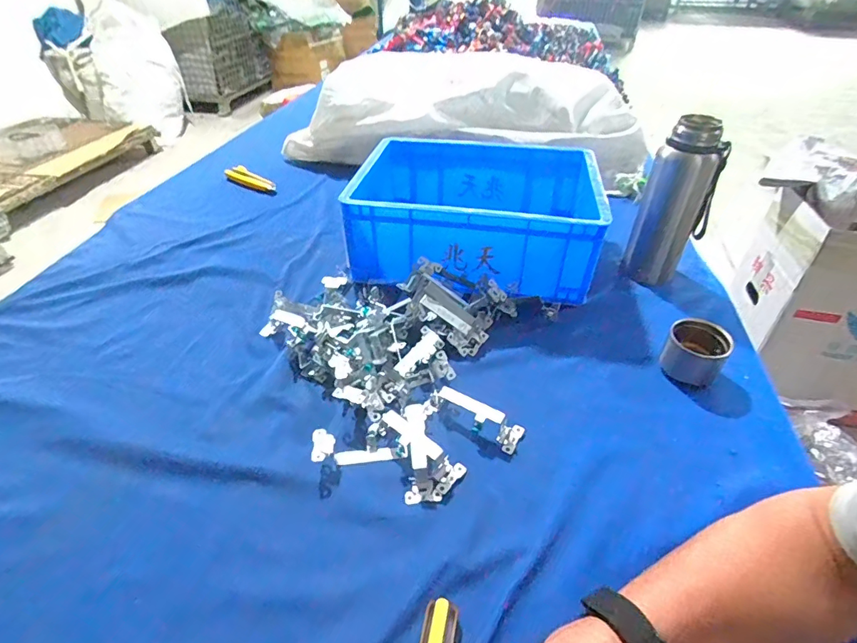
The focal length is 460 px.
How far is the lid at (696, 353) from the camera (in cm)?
52.8
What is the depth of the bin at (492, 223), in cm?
70.0
